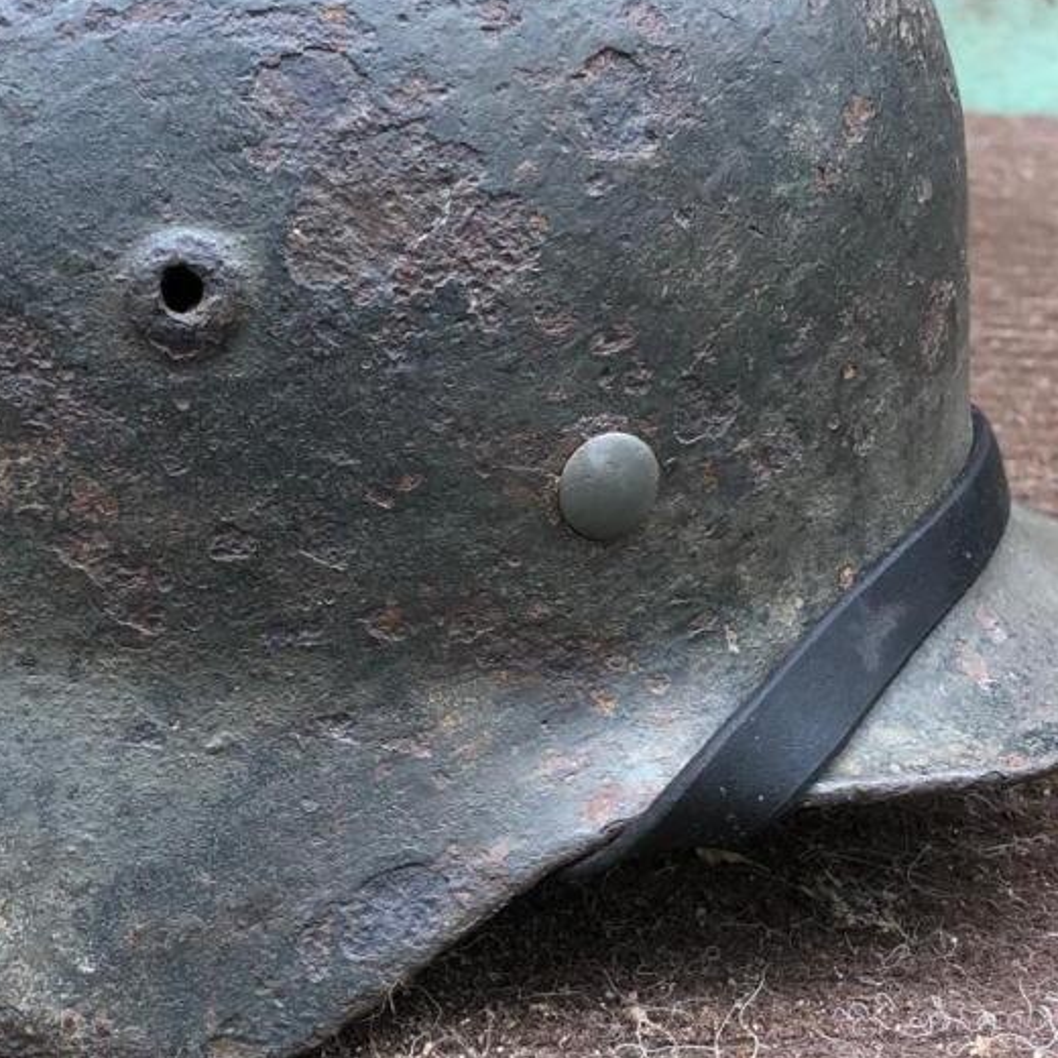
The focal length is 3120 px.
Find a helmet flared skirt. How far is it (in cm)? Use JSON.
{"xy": [68, 784], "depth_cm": 46.9}
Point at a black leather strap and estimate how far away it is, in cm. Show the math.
Position in the image: (829, 674)
Opposite edges: (589, 873), (1004, 466)
Size in pixels = sqrt((1004 - 589)^2 + (873 - 466)^2) = 581 px
Physical size: about 8.9 cm
Distance from the camera = focal length * physical size / size in pixels = 3120 * 8.9 / 581 = 47.8 cm
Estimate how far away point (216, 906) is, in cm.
46.5
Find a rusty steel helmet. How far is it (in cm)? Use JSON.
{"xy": [184, 369], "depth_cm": 45.7}
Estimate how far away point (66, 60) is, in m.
0.454
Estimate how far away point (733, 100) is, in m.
0.470
